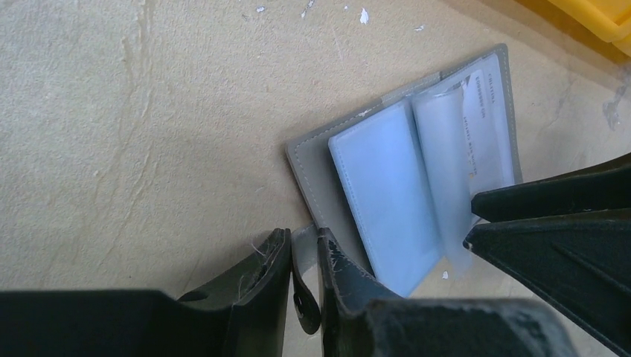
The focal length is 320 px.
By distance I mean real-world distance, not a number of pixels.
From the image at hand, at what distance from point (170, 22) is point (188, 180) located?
0.200ft

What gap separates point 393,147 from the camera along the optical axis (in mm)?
158

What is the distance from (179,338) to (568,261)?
16.0 centimetres

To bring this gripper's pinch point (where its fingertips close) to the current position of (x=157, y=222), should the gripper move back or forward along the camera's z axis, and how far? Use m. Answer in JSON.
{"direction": "back", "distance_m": 0.021}

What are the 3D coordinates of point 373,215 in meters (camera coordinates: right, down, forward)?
(0.026, 0.016, 0.154)

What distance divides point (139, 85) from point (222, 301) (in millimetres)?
93

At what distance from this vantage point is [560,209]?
17.4 cm

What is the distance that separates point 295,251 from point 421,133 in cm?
8.8

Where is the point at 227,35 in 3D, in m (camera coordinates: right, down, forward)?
(-0.038, -0.060, 0.130)

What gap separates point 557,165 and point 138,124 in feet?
0.954

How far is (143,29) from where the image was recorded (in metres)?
0.117

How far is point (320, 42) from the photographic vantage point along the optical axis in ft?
0.489

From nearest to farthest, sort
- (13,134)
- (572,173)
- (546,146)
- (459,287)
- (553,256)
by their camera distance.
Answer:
1. (13,134)
2. (553,256)
3. (572,173)
4. (459,287)
5. (546,146)

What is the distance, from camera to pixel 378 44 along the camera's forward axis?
0.164 metres

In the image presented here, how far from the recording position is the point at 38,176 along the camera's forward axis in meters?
0.108

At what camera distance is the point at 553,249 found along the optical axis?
0.454 ft

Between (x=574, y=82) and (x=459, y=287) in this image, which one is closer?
(x=459, y=287)

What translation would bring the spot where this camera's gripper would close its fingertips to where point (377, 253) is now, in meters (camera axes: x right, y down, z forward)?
(0.036, 0.011, 0.009)

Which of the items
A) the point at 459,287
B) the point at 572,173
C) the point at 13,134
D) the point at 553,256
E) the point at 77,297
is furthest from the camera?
the point at 459,287

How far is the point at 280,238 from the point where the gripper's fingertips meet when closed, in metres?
0.025

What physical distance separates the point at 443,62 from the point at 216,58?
5.06 inches

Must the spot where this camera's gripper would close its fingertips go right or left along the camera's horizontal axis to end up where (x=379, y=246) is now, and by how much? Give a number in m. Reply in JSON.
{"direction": "right", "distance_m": 0.037}

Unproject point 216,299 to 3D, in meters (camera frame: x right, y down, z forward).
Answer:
(-0.022, 0.025, 0.069)

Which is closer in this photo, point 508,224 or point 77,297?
point 77,297

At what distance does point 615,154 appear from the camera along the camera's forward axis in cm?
29.4

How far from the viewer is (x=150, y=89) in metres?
0.120

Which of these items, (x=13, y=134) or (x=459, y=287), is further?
(x=459, y=287)
